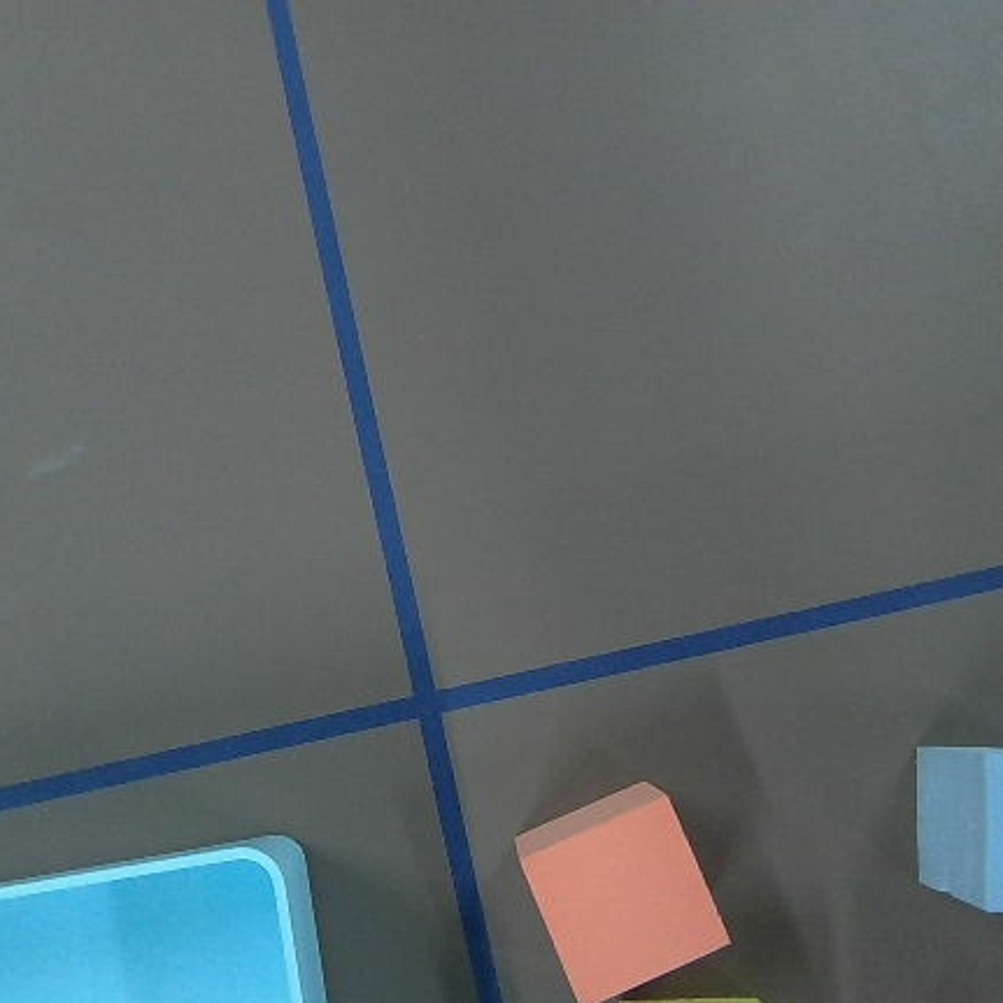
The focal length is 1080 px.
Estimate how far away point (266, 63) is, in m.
0.51
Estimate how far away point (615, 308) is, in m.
0.49
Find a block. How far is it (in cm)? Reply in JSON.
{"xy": [613, 873], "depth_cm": 41.2}
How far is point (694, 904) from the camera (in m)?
0.41
